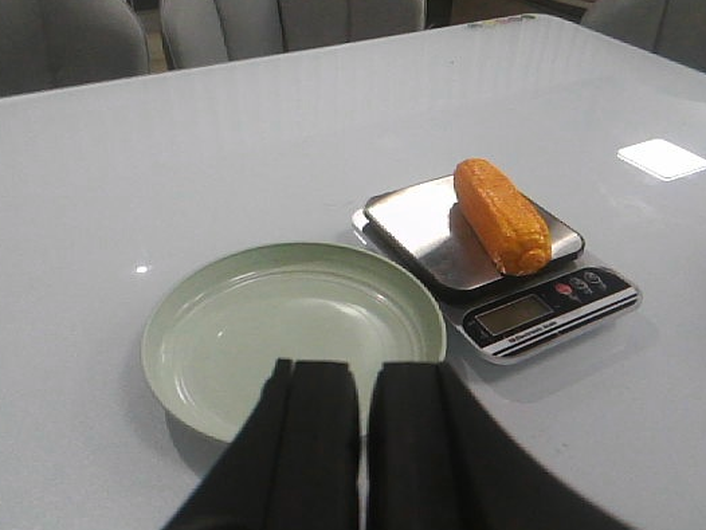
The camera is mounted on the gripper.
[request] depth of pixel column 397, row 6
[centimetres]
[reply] 119.4 centimetres.
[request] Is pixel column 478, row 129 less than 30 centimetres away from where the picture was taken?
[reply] No.
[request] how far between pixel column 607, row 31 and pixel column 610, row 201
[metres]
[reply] 0.563 metres.
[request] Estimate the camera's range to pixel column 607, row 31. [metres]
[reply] 1.064 metres.
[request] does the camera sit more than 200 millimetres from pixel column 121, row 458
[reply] Yes.
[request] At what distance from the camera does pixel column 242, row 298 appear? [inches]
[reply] 19.3 inches.
